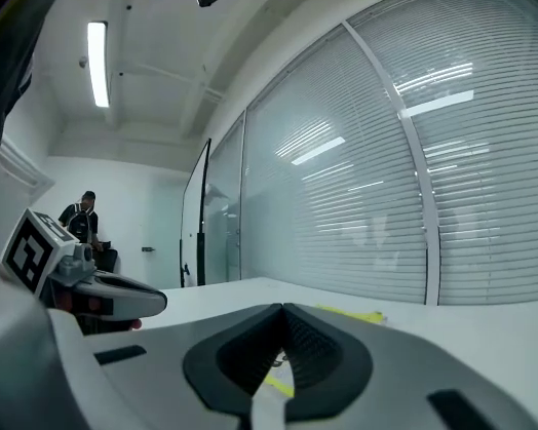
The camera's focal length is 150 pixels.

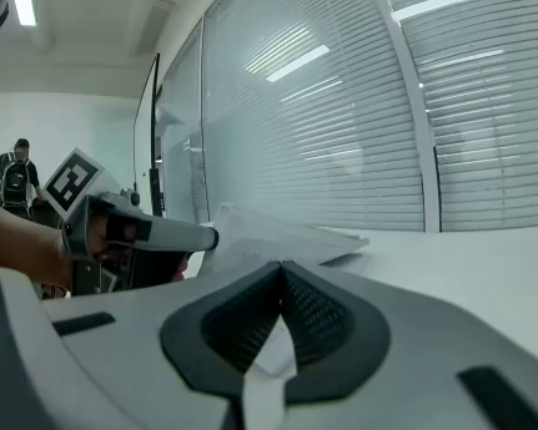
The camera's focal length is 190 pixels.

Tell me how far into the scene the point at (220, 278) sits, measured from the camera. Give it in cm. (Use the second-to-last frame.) 135.5
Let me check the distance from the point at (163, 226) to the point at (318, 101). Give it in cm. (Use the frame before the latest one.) 267.9
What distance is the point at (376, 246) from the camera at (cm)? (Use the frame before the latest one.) 42.5
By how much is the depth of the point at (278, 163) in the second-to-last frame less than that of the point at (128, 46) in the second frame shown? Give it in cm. 81.0
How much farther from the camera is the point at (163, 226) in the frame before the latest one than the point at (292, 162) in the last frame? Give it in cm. 169.0
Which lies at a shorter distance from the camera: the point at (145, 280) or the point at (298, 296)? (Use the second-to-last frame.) point at (298, 296)
